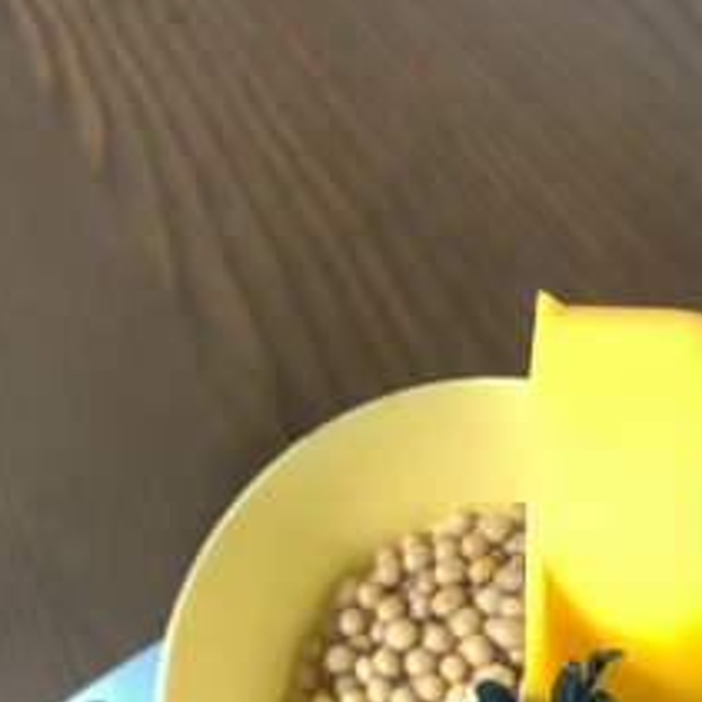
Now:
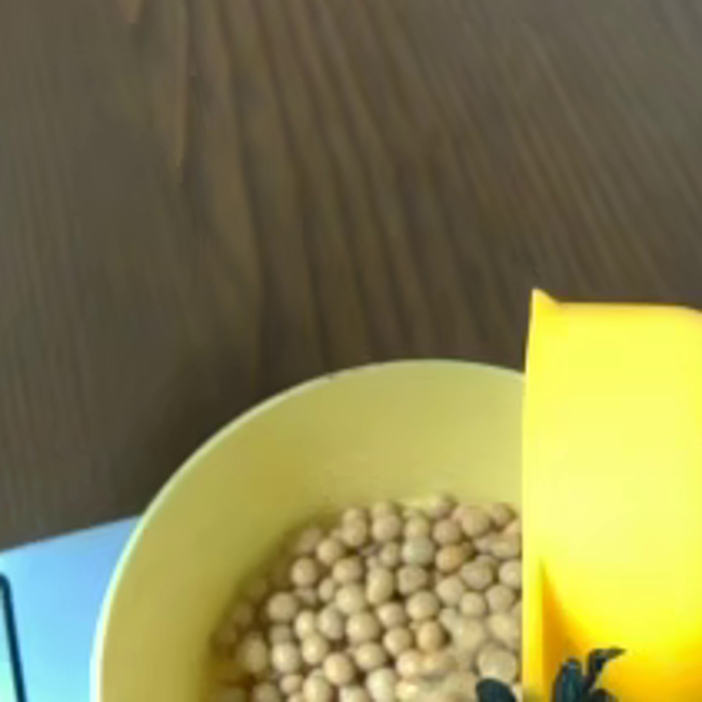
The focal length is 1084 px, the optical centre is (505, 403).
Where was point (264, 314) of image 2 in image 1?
[278, 390]
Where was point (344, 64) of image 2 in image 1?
[295, 140]
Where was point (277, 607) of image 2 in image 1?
[335, 660]
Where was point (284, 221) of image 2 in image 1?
[277, 302]
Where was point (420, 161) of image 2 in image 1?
[387, 205]
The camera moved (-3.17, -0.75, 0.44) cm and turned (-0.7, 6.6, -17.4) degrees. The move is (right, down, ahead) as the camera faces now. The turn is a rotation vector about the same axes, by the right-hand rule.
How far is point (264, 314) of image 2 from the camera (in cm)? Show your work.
Same point in image 1: (278, 390)
Lens distortion: small
With the camera's turn undone = (278, 390) rotated by (0.7, -6.6, 17.4) degrees = (163, 288)
Disparity in x = 163 − 264 = -101 px
Pixels from centre = 163 − 505 = -342 px
Depth = (focal length × move right − pixels from centre × move ahead) / disparity = (1084 × (-3.17) − (-342) × 0.44) / (-101) = (-3436.28 − (-150.48)) / (-101) = -3285.8 / (-101) = 32.5 cm
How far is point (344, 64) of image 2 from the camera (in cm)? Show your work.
Same point in image 1: (295, 140)
Lens distortion: small
With the camera's turn undone = (295, 140) rotated by (0.7, -6.6, 17.4) degrees = (257, 48)
Disparity in x = 257 − 344 = -87 px
Pixels from centre = 257 − 505 = -248 px
Depth = (focal length × move right − pixels from centre × move ahead) / disparity = (1084 × (-3.17) − (-248) × 0.44) / (-87) = (-3436.28 − (-109.12)) / (-87) = -3327.16 / (-87) = 38.2 cm
